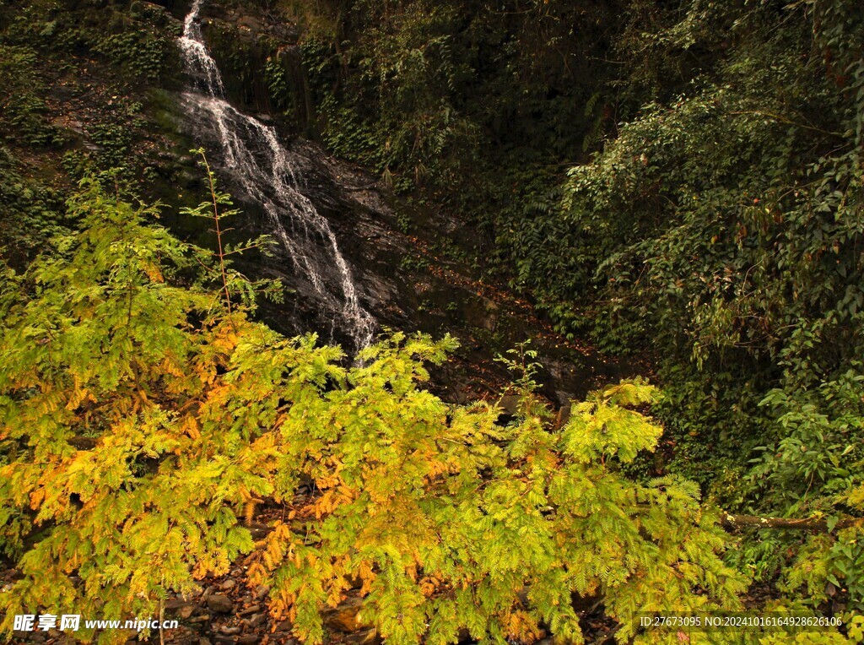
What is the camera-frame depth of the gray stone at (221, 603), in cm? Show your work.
Opposite edges: (206, 603), (232, 603)
Physical size across the view ≈ 27.5 cm
Size in pixels = 232 − 206 = 26 px
Focal length ≈ 540 px
Distance = focal length × physical size / size in pixels = 540 × 27.5 / 26 = 571.2 cm
